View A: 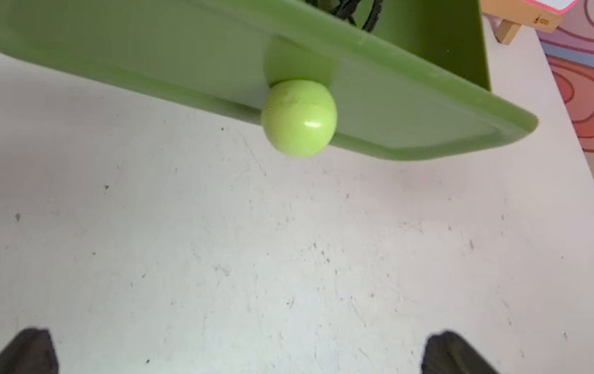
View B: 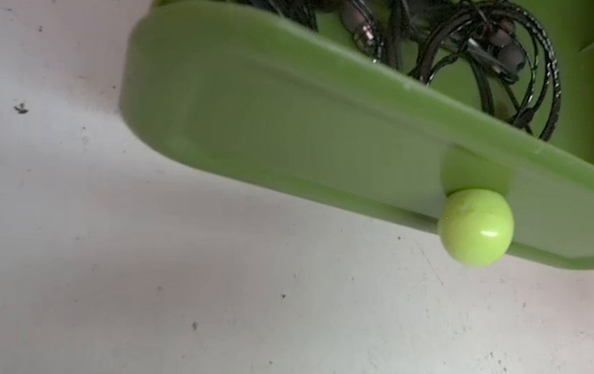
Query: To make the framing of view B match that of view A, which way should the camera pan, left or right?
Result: Right
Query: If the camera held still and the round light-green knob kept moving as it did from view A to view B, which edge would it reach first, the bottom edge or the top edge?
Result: The bottom edge
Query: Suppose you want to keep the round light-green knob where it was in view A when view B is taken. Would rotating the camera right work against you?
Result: No
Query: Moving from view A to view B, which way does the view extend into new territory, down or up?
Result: Up
